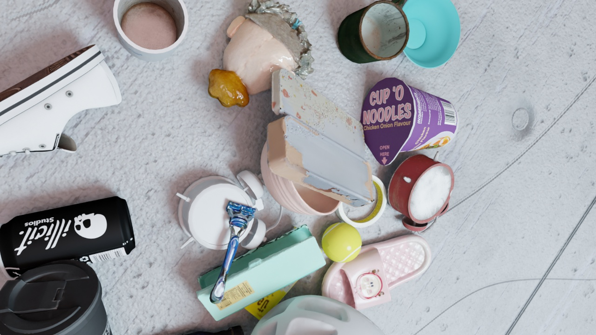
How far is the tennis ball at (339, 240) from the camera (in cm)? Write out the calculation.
Edge pixels: (321, 242), (362, 242)
Actual span across the view ~ 6.7 cm
Span in pixels = 362 - 321 = 41 px
Focal length ~ 430 px
Depth = focal length * actual span / span in pixels = 430 * 6.7 / 41 = 70.3 cm
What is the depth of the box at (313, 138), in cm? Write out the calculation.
Edge pixels: (276, 70), (369, 203)
Actual span across the view ~ 23.2 cm
Span in pixels = sqrt((369 - 276)**2 + (203 - 70)**2) = 162 px
Depth = focal length * actual span / span in pixels = 430 * 23.2 / 162 = 61.6 cm
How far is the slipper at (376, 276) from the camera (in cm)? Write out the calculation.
Edge pixels: (321, 290), (431, 258)
Actual span across the view ~ 19.8 cm
Span in pixels = sqrt((431 - 321)**2 + (290 - 258)**2) = 115 px
Depth = focal length * actual span / span in pixels = 430 * 19.8 / 115 = 74.0 cm
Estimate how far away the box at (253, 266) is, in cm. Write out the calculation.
Edge pixels: (200, 302), (318, 244)
Actual span across the view ~ 19.3 cm
Span in pixels = sqrt((318 - 200)**2 + (302 - 244)**2) = 131 px
Depth = focal length * actual span / span in pixels = 430 * 19.3 / 131 = 63.4 cm
